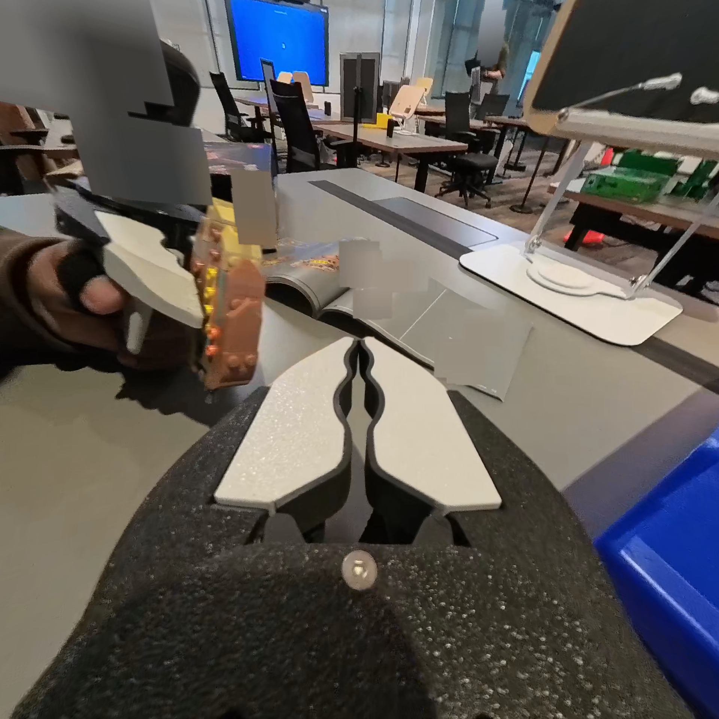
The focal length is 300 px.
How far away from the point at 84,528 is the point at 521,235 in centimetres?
62.5

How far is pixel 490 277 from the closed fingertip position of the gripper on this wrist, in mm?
309

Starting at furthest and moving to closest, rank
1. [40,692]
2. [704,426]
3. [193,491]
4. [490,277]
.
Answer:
1. [490,277]
2. [704,426]
3. [193,491]
4. [40,692]

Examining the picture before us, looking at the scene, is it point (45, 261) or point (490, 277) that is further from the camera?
point (490, 277)

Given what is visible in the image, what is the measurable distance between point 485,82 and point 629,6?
5.250 metres

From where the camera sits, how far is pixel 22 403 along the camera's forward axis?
0.212m

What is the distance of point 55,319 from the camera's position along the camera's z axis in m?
0.204

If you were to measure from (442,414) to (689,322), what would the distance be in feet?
1.401

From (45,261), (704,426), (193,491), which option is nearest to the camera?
(193,491)

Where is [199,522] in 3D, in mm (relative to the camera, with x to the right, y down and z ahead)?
(-32, 32, 60)

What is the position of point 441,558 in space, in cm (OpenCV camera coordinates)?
(1.4, 3.4, 5.2)

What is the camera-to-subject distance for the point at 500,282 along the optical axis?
14.82 inches

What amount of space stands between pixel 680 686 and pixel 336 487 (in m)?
0.183

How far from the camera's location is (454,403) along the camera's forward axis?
3.62 inches

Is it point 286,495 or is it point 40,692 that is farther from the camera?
point 286,495

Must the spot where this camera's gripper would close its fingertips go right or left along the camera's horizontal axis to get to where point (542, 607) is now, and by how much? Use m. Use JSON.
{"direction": "right", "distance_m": 0.028}

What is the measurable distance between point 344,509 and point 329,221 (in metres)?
0.472

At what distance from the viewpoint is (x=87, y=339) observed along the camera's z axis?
0.703ft

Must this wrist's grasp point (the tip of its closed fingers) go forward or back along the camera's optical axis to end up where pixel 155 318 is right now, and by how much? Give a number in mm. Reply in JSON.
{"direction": "forward", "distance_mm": 52}

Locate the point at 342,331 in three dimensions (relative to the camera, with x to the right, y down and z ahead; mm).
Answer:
(-17, -27, 292)

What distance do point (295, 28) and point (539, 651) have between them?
23.087ft

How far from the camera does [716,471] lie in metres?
0.198

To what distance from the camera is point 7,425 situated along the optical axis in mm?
199

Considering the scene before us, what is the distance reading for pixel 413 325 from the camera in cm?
28.7

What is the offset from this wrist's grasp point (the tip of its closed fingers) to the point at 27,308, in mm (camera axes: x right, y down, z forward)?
(-219, -25, 55)

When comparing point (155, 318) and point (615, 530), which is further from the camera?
point (155, 318)

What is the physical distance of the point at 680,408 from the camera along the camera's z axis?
0.241 meters
